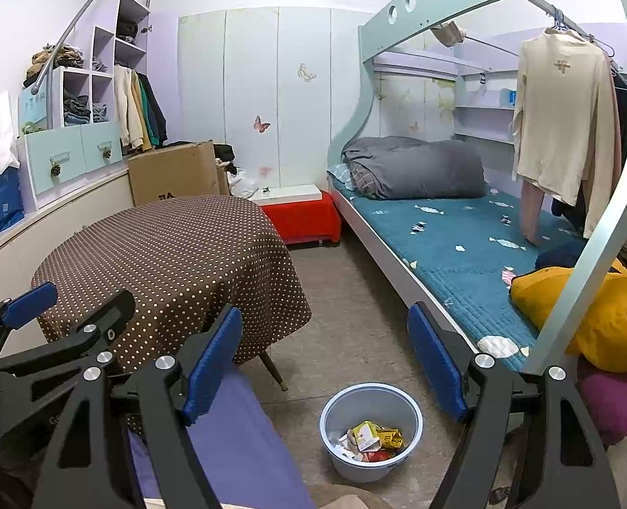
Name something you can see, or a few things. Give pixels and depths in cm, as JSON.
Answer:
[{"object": "speckled grey floor", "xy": [351, 299], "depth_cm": 141.5}, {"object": "purple cushioned seat", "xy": [234, 442], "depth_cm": 30.8}, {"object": "teal quilted mattress", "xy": [453, 246], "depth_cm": 96.1}, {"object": "round pale-blue plastic bin", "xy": [337, 411], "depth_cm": 65.2}]

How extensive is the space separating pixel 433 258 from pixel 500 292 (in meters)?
0.281

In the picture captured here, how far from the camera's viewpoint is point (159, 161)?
1.193m

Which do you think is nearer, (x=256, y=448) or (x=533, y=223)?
(x=256, y=448)

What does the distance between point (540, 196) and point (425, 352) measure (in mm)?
1068

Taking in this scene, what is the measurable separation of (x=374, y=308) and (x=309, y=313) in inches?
31.23

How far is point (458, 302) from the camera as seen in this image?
26.18 inches

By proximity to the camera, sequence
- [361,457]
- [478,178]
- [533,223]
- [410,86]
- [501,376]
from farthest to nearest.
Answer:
[410,86] → [478,178] → [533,223] → [361,457] → [501,376]

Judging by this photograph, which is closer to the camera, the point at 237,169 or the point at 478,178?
the point at 478,178

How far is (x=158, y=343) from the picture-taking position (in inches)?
11.56

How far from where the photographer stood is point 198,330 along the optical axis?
35.0 centimetres

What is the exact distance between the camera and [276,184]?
204.5 centimetres

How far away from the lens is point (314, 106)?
181.5 centimetres

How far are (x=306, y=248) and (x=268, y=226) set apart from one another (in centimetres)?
145.3

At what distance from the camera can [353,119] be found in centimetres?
187.4

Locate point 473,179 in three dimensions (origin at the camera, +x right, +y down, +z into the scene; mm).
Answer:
(997, -456, 1475)

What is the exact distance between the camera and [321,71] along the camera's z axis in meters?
1.693

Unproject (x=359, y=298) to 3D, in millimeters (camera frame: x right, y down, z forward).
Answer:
(241, 233, 1418)
